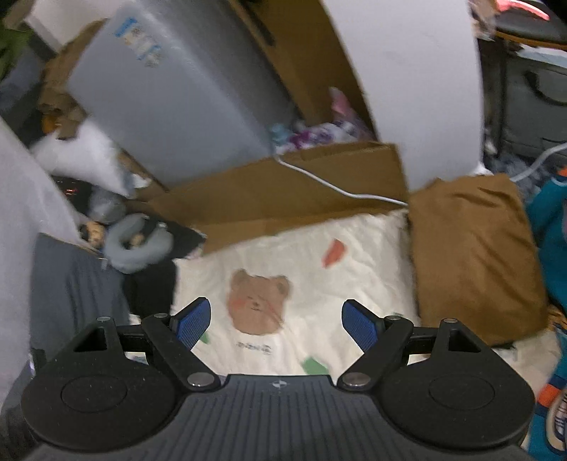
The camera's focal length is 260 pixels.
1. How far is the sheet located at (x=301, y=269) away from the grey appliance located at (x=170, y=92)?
Roughly 57.1cm
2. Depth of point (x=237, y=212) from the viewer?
Roughly 87.5cm
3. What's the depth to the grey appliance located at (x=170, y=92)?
Roughly 53.0cm
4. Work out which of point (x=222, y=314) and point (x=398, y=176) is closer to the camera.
Point (x=398, y=176)
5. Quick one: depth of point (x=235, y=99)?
Roughly 58.9cm
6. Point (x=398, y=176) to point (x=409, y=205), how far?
Roughly 7.6cm
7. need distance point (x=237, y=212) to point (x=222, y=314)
Roughly 34.6cm
